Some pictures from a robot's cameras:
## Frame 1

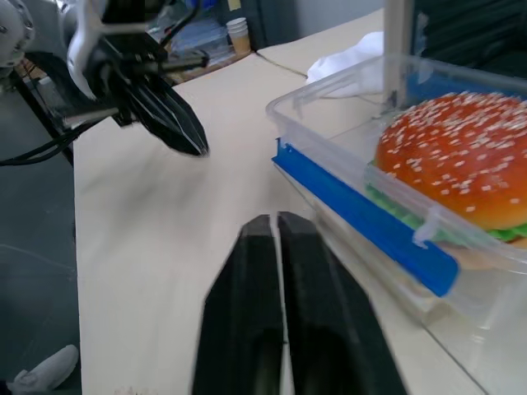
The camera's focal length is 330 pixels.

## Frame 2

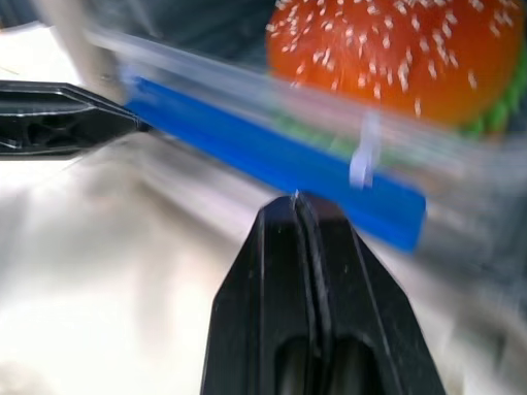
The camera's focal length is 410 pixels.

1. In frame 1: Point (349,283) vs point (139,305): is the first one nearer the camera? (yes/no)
Yes.
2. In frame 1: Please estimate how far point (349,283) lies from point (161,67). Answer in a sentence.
I get 224 millimeters.
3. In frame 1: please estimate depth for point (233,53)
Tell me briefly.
1095 millimeters.
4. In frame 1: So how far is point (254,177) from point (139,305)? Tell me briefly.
Straight line: 164 millimeters.
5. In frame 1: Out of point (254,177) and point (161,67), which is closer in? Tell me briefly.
Point (161,67), I think.
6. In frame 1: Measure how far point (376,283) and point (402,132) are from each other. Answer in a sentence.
That's roughly 98 millimeters.
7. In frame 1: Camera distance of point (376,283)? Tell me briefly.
Somewhere near 213 millimeters.
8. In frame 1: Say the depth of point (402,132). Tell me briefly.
Estimated at 190 millimeters.
